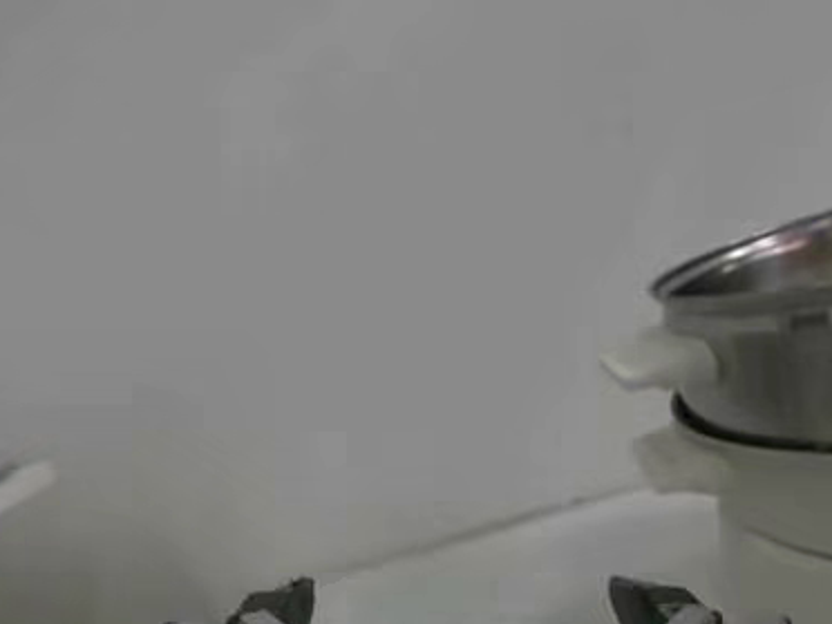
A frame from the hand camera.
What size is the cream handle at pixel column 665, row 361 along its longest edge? 59 millimeters
